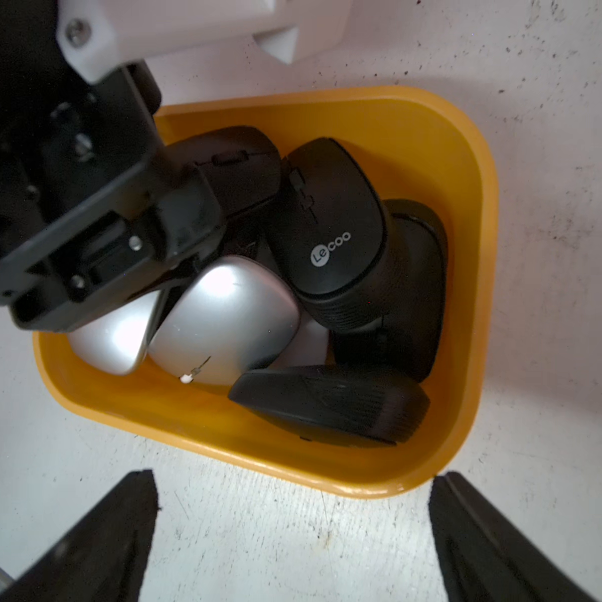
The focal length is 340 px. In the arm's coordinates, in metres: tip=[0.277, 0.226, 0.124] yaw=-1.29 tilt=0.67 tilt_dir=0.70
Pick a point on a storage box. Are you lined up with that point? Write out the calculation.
Storage box: pixel (488, 218)
Where the gripper would land if lowered straight down: (340, 444)
Gap right in the picture ≈ 0.062 m
Gap up in the picture ≈ 0.085 m
Picture right, in the arm's axes = (cos(yaw), sin(yaw)) = (cos(-1.29), sin(-1.29)) = (0.277, -0.961)
Picture up, in the arm's axes = (-sin(yaw), cos(yaw)) = (0.961, 0.277)
Move = gap right * picture right + gap up * picture up = 0.062 * (0.277, -0.961) + 0.085 * (0.961, 0.277) = (0.099, -0.036) m
New position = tip + move = (0.277, 0.226) + (0.099, -0.036) = (0.376, 0.190) m
Distance to move = sqrt(0.099^2 + (-0.036)^2) = 0.105 m
Lined up (within 0.02 m)? 0.105 >= 0.02, so no
